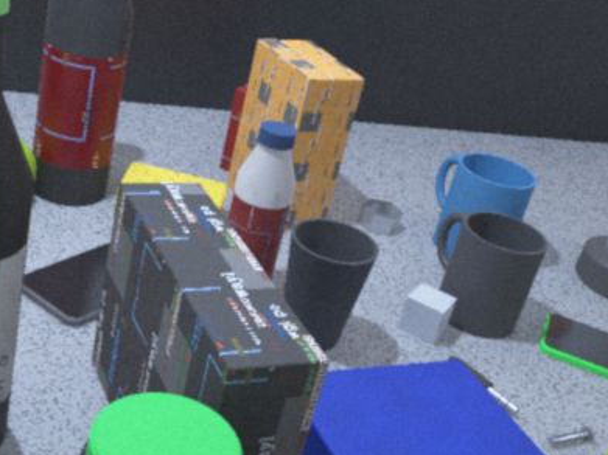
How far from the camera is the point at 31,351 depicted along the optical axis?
0.706 metres

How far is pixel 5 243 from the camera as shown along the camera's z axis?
0.527 m

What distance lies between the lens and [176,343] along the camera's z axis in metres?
0.556

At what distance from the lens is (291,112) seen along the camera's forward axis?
3.000 ft

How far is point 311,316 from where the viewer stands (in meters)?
0.775

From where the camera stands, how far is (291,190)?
80.4 centimetres

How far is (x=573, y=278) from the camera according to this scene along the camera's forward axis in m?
1.024

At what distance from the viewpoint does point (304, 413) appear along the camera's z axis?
0.532 meters

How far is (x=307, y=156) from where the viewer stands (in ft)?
3.055
